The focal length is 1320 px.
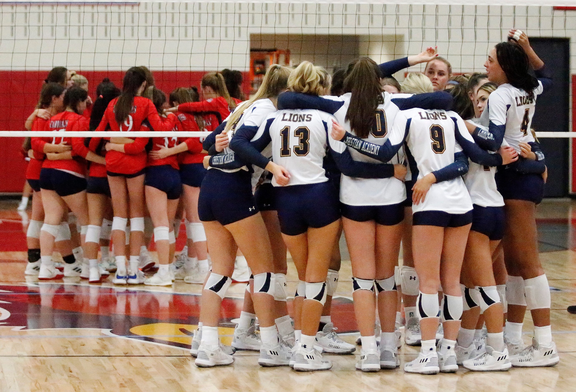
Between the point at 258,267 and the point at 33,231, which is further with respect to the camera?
the point at 33,231

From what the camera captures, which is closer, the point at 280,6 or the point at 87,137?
the point at 87,137

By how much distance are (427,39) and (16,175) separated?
891 centimetres

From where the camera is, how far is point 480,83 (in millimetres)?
9437

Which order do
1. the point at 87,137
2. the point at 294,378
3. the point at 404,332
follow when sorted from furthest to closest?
the point at 87,137, the point at 404,332, the point at 294,378

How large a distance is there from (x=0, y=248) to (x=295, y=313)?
9.70m

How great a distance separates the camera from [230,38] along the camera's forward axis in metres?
24.9

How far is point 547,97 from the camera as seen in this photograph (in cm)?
2816

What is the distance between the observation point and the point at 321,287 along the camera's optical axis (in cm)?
773

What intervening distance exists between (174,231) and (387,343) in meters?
6.97

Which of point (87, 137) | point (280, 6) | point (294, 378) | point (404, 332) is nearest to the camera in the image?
point (294, 378)

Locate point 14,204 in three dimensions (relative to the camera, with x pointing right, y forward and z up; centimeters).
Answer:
(-551, 2669, -16)

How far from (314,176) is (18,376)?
2.02 meters

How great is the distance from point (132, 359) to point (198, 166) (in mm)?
5509

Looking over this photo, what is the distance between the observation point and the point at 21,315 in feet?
34.1

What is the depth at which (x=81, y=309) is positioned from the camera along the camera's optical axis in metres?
10.9

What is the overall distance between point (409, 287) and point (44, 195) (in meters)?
5.50

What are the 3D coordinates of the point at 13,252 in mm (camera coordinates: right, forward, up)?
(-3406, 16422, -705)

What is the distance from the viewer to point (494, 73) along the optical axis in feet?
26.7

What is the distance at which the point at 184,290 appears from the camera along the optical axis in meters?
12.5

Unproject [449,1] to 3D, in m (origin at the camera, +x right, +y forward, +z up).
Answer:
(1.28, 10.53, 1.54)

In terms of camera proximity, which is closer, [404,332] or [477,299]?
[477,299]

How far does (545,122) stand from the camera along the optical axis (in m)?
28.2
